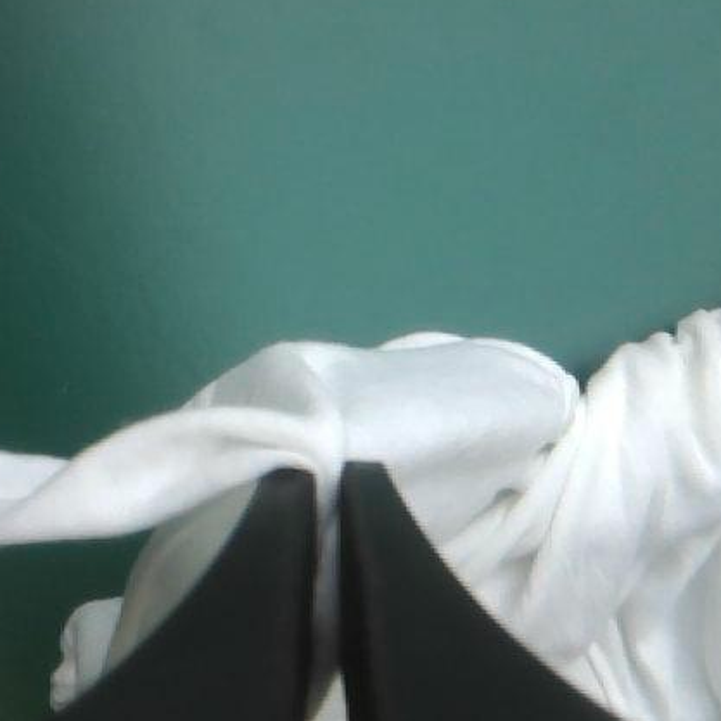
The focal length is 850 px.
Measured along the approach axis, the fingertips are short of the cloth at (671, 526) by 129 millimetres.
Measured left/right from the fingertips, the cloth at (671, 526) sits 110 millimetres right.
In the wrist camera image, pointing straight at the cloth at (671, 526) requires the gripper to move down.
